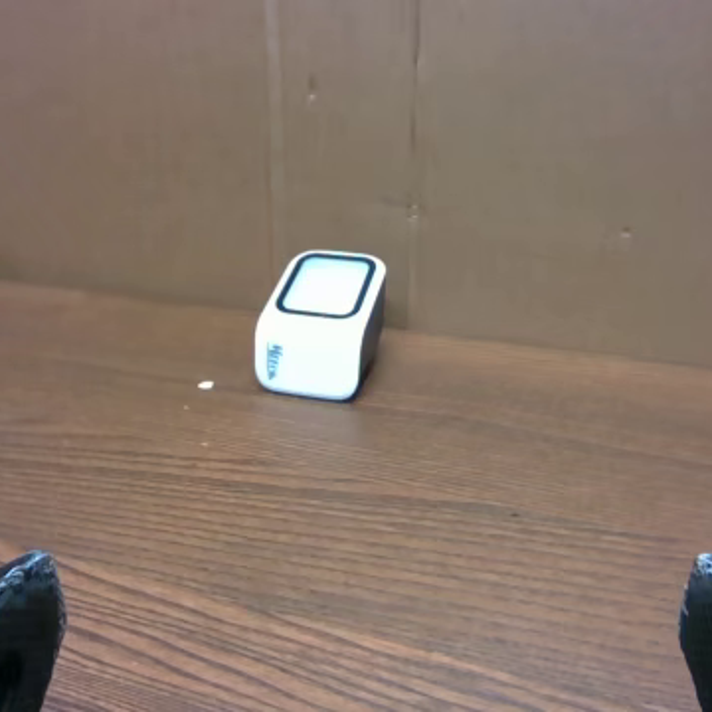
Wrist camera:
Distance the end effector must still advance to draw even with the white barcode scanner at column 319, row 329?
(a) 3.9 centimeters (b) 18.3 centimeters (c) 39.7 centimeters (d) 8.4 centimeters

c

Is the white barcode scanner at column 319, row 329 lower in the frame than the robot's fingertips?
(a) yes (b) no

b

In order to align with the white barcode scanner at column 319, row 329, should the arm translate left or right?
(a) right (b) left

b

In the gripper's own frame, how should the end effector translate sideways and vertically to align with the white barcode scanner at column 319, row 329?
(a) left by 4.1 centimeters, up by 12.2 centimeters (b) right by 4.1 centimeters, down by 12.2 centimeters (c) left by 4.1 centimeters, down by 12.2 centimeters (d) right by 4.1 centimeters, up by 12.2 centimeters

c

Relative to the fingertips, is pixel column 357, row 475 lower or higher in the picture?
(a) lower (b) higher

b

